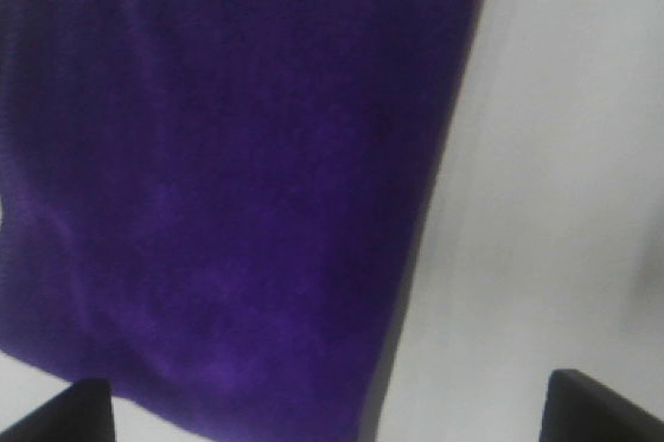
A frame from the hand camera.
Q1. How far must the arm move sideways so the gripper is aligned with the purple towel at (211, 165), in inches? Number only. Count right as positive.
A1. -1.4

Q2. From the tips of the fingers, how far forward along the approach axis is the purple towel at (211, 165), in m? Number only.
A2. 0.094

